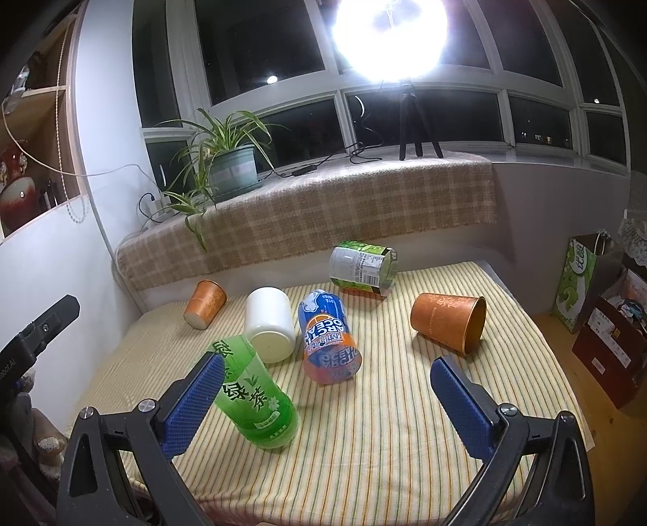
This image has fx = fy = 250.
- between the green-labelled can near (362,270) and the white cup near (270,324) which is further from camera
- the green-labelled can
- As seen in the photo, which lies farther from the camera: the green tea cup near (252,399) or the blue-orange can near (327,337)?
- the blue-orange can
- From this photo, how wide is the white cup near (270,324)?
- 6.9 cm
